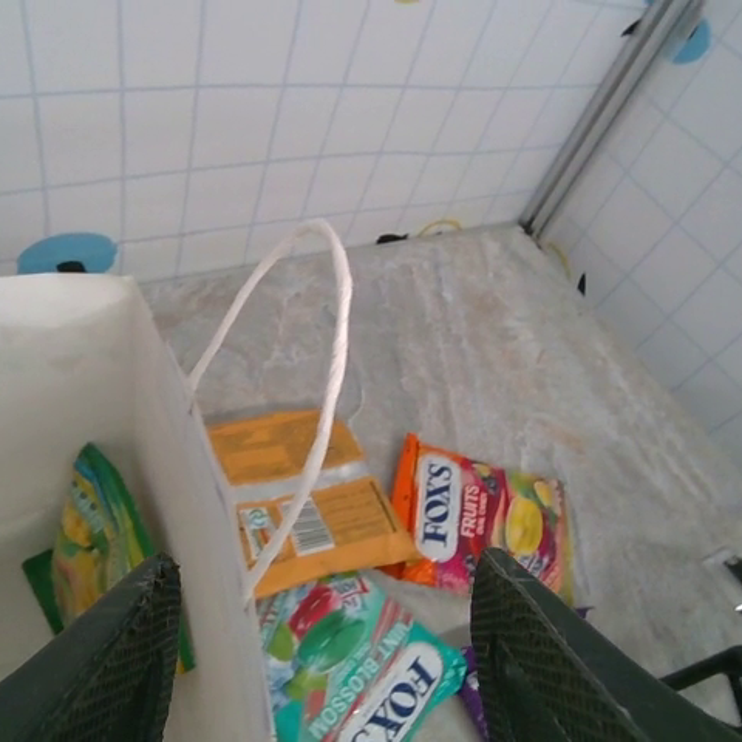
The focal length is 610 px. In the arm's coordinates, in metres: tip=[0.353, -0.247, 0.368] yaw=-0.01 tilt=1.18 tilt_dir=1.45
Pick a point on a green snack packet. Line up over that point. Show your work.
Green snack packet: pixel (96, 534)
Where the gripper would land: below the picture
Error right in the picture ≈ -0.066 m
Error up in the picture ≈ 0.104 m
Picture right, in the arm's axes = (cos(yaw), sin(yaw)) = (cos(-0.01), sin(-0.01)) = (1.000, -0.010)
Picture up, in the arm's axes = (-sin(yaw), cos(yaw)) = (0.010, 1.000)
Move = error right × picture right + error up × picture up = -0.066 × (1.000, -0.010) + 0.104 × (0.010, 1.000) = (-0.065, 0.105) m
New position = tip + move = (0.353, -0.247) + (-0.065, 0.105) = (0.288, -0.142) m
Length of the move = √((-0.065)² + 0.105²) = 0.123 m
Lined up before the move (within 0.02 m)? 0.123 ≥ 0.02, so no
